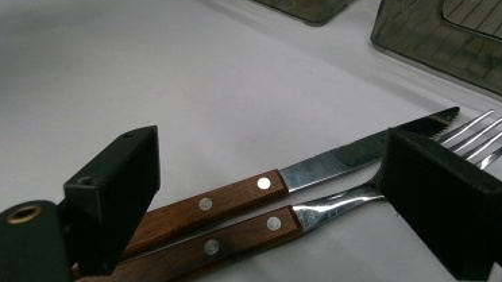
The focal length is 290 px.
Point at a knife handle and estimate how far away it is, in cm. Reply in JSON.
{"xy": [173, 220], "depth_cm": 12.4}
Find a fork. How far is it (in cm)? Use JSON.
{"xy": [209, 251], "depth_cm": 11.5}
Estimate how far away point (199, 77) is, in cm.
19.8
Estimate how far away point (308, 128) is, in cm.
16.1
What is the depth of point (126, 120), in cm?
17.8
